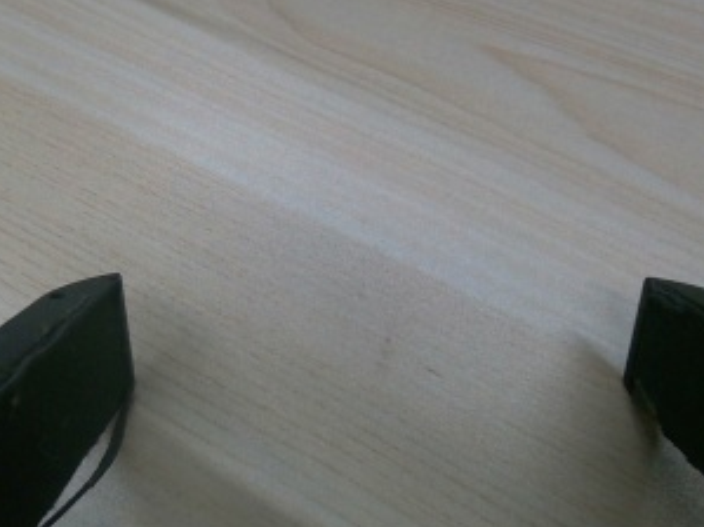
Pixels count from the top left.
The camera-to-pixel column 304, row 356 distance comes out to 3.9 inches.
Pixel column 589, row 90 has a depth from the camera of 5.3 inches.
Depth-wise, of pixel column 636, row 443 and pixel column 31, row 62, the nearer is pixel column 636, row 443.
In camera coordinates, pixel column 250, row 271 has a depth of 4.2 inches.
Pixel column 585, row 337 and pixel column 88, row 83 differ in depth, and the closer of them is pixel column 585, row 337.
